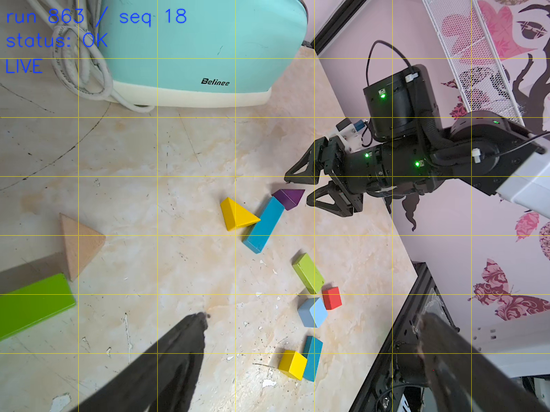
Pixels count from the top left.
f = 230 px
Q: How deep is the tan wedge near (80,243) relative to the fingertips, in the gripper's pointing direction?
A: 106 millimetres.
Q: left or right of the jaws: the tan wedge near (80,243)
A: Left.
